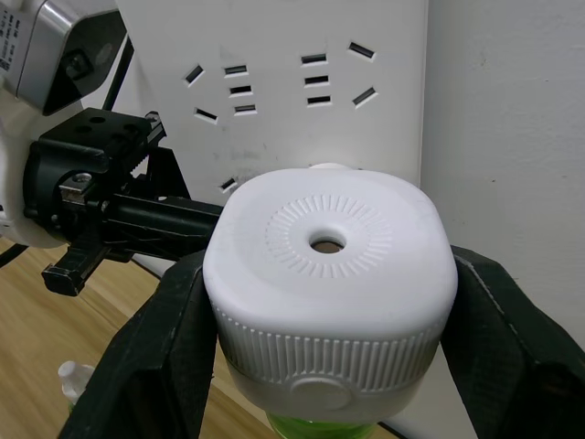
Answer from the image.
what's the real distance the power strip @ x=274, y=82 to pixel x=229, y=336 Answer: Around 7.0 cm, point to point.
The power strip @ x=274, y=82 vs pixel x=76, y=387: is the first one farther from the camera? Answer: No.
camera to pixel x=229, y=336 longer than camera to pixel x=496, y=104? Answer: No.
